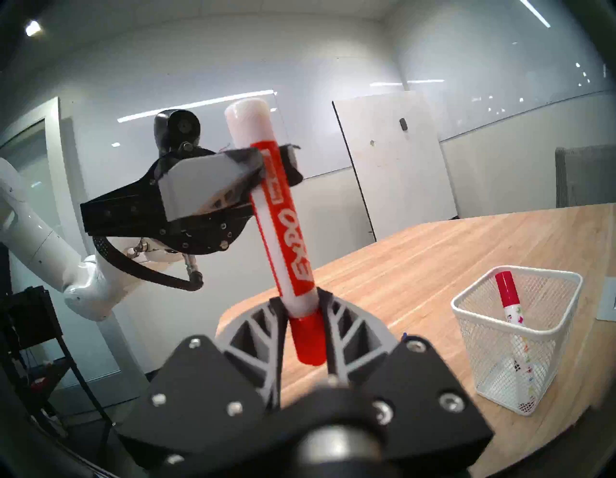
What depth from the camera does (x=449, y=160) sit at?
254.0cm

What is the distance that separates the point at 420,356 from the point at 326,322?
0.126 ft

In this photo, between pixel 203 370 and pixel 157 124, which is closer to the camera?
pixel 203 370

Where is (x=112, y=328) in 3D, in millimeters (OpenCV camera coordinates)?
(-1408, 704, 1481)

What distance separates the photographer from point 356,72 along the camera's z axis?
2.401m

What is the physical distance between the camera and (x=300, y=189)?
2.153 meters

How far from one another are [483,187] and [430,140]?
29.67 inches

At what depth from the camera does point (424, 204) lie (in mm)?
2359

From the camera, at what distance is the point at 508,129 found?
1850 millimetres

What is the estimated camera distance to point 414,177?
7.573ft

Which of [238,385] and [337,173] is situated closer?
[238,385]

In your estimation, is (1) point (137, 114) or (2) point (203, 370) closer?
(2) point (203, 370)

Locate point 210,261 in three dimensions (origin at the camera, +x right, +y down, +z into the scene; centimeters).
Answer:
(-77.4, 23.4, 187.3)

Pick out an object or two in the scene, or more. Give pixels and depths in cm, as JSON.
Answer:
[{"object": "Expo marker", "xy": [287, 227], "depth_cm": 9.5}, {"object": "pen holder", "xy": [520, 327], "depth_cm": 13.3}, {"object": "red-capped patterned marker", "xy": [510, 300], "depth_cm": 19.5}]

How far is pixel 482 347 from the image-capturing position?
0.174 m

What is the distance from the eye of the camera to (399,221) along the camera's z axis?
7.346ft

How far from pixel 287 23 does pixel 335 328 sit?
2999mm

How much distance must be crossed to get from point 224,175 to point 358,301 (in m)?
0.475
